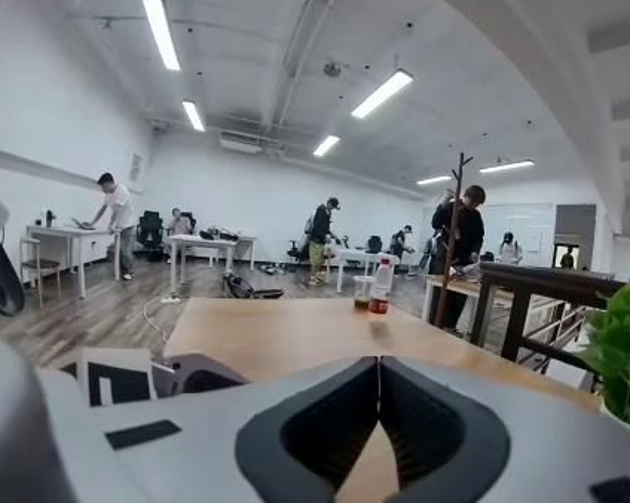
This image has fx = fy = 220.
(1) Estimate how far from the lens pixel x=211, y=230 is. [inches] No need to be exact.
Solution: roughly 133 inches
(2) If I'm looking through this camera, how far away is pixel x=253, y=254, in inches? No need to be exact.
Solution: roughly 227 inches
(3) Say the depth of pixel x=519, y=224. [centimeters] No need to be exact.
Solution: roughly 395 centimeters
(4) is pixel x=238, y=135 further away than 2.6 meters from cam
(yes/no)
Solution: yes
